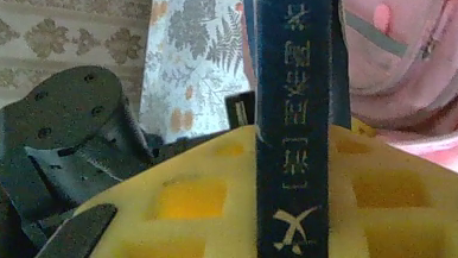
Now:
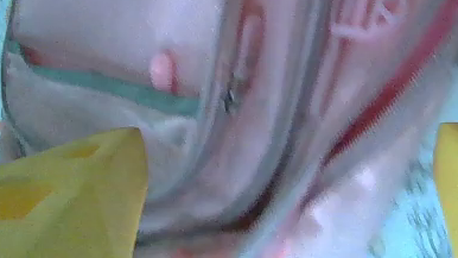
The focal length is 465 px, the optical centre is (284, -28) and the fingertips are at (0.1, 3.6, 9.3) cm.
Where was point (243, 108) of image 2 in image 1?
[434, 58]
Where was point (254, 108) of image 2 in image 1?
[441, 60]
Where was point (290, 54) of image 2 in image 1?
out of view
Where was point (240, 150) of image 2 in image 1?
[426, 84]
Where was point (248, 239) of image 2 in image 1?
[427, 137]
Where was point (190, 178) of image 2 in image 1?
[389, 91]
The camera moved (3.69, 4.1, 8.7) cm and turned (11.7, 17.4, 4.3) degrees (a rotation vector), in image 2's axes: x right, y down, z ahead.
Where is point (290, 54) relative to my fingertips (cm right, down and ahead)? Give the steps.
Match in image 1: out of view, so can't triangulate
Depth by eye ~ 21.4 cm
Right of the camera = (x - centre x) * depth / focal length = (290 - 284) * 21.4 / 465 = 0.3 cm
Down from the camera = (y - centre y) * depth / focal length = (54 - (-28)) * 21.4 / 465 = 3.8 cm
From the fingertips = (right, down, depth) - fingertips = (0.3, 3.8, 21.4) - (0.1, 3.6, 9.3) = (0.2, 0.2, 12.1) cm
Between the fingers? no
